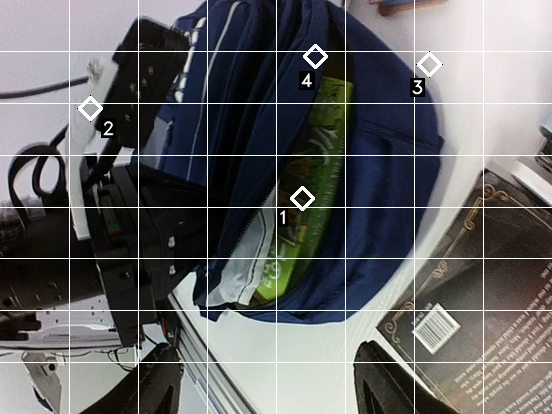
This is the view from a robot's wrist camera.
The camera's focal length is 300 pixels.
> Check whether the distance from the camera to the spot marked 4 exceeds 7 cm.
Yes
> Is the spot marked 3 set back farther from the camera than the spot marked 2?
Yes
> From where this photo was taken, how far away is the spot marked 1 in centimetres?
The spot marked 1 sits 18.2 cm from the camera.
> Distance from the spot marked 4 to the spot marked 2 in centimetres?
Measured point to point, the spot marked 2 and the spot marked 4 are 11.9 cm apart.
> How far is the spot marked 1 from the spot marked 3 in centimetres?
The estimated distance from the spot marked 3 to the spot marked 1 is 15.1 cm.
